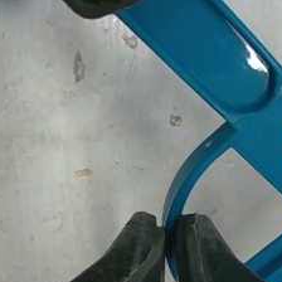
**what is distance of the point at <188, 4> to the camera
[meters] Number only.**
0.116

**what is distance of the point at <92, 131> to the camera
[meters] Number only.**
0.223

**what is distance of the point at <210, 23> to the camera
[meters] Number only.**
0.118

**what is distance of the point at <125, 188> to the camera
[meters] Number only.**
0.229

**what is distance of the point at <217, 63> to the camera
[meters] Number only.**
0.122

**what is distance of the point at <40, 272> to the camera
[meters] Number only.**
0.228

